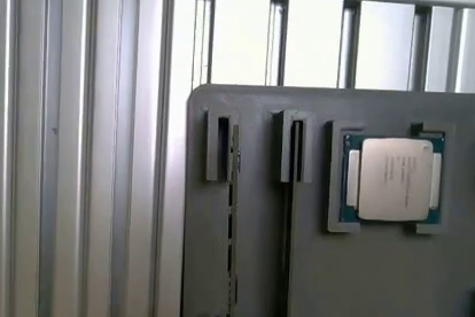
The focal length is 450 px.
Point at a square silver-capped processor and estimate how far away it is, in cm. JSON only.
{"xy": [396, 164], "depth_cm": 22.9}
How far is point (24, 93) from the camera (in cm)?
24.0
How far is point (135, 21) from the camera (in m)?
0.242
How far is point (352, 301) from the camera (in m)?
0.248
